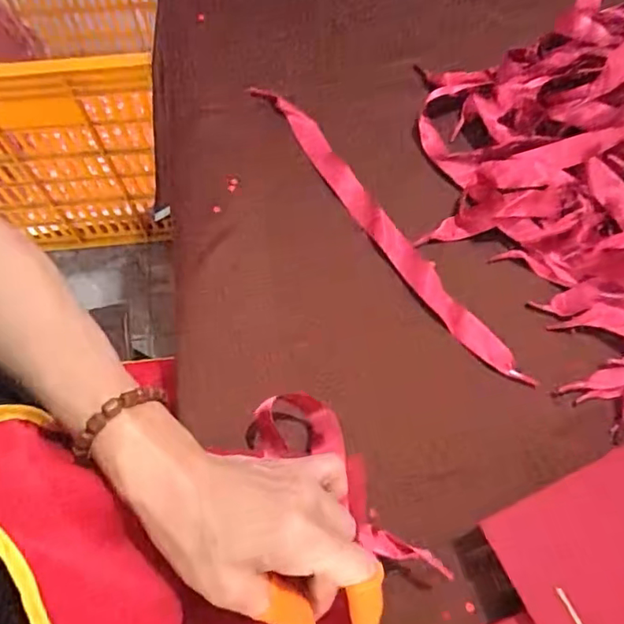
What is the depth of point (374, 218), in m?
0.404
